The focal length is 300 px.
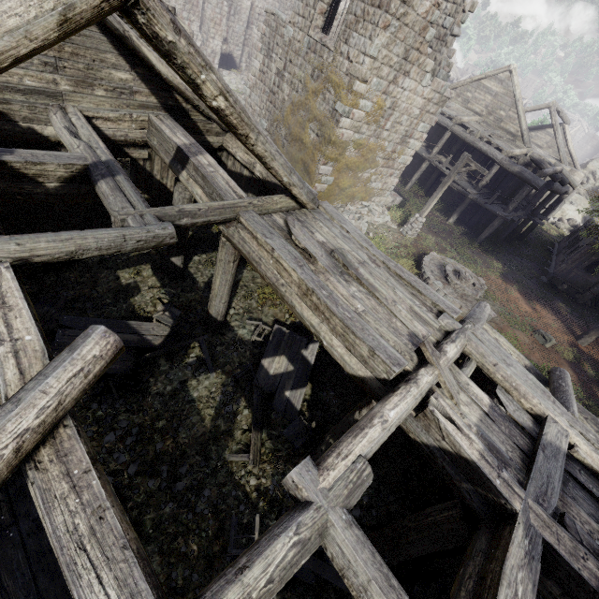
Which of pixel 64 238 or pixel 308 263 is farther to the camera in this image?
pixel 308 263

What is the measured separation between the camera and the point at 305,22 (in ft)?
43.2

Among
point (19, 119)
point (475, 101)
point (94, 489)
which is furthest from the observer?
point (475, 101)

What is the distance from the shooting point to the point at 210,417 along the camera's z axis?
771 centimetres

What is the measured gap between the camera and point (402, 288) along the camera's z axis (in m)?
6.50

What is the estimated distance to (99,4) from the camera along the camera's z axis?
2.89m

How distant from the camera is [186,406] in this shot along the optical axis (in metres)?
7.78

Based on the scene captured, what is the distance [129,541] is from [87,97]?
347 inches

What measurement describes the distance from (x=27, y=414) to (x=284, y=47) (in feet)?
58.7

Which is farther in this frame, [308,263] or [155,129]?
[155,129]

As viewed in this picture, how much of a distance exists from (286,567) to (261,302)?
7.79 metres

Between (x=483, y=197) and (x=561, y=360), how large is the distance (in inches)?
453

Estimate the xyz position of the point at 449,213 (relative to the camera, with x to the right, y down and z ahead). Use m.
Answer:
(11.26, -6.42, 22.45)

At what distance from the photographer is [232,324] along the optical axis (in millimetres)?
9531

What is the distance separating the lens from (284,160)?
232 inches

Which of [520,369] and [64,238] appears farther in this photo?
[520,369]

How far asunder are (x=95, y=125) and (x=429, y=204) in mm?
14929

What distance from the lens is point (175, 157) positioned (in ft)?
24.3

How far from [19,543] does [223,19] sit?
33750 millimetres

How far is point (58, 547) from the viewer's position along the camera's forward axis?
223 cm

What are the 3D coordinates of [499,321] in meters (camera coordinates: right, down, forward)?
(9.37, 1.03, 14.05)

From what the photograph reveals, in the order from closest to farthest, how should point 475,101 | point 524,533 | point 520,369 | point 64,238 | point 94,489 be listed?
point 94,489
point 524,533
point 64,238
point 520,369
point 475,101

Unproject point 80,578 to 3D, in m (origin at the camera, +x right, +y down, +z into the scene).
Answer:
(-1.58, 2.02, 2.17)
